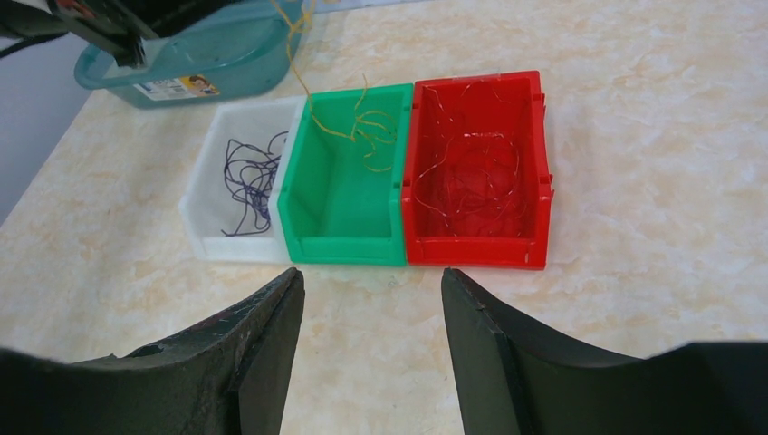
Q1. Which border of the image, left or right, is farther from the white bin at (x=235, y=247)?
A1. right

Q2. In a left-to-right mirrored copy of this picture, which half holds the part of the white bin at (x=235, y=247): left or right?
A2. right

